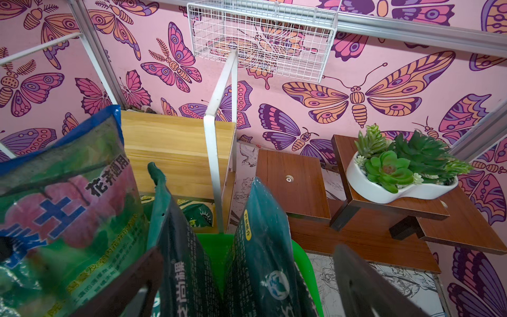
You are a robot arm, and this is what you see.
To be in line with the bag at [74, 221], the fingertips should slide 6 inches to the left.
